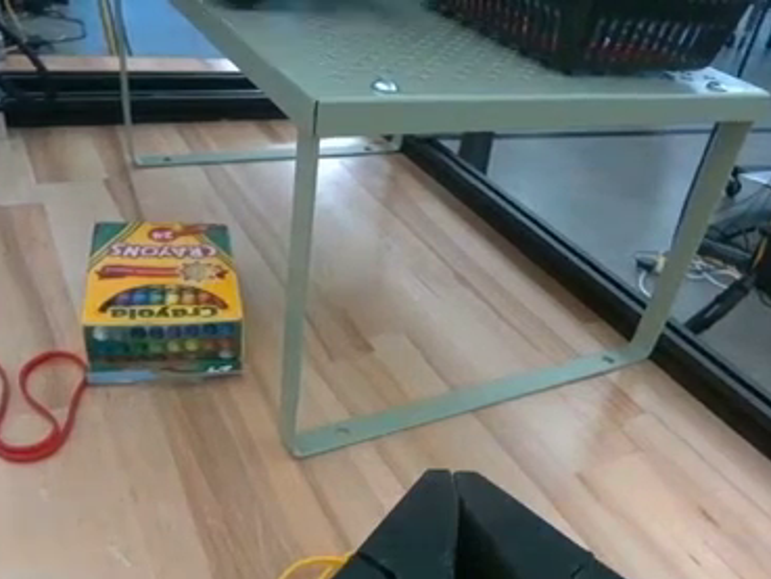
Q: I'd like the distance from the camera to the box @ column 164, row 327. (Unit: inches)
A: 12.4 in
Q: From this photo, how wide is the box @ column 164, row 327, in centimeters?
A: 7.2 cm
